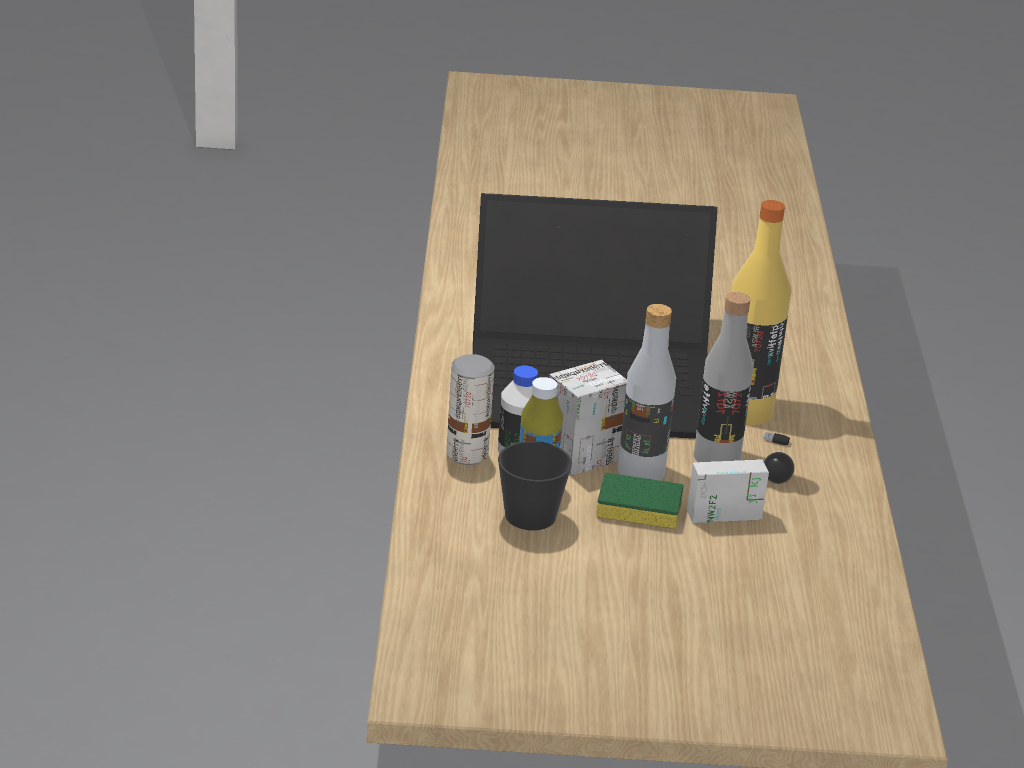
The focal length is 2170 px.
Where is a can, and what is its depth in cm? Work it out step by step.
Pixel: (470, 409)
Edge pixels: (467, 464), (473, 354)
Size in the image = sqrt((473 - 467)^2 + (464 - 354)^2) = 110 px
True size ≈ 14.1 cm
Distance from the camera = focal length * true size / size in the image = 2170 * 14.1 / 110 = 278.2 cm
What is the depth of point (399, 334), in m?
4.290
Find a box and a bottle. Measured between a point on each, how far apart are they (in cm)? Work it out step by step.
Box: pixel (727, 491), depth ≈ 260.9 cm
Bottle: pixel (649, 401), depth ≈ 263.2 cm
Difference in the image plane ≈ 14.2 cm
Depth difference = 263.2 - 260.9 = 2.3 cm
Straight-line distance = sqrt(difference in the image plane^2 + depth difference^2) = sqrt(14.2^2 + 2.3^2) = 14.4 cm
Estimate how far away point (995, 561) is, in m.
3.740
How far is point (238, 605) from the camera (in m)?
3.498
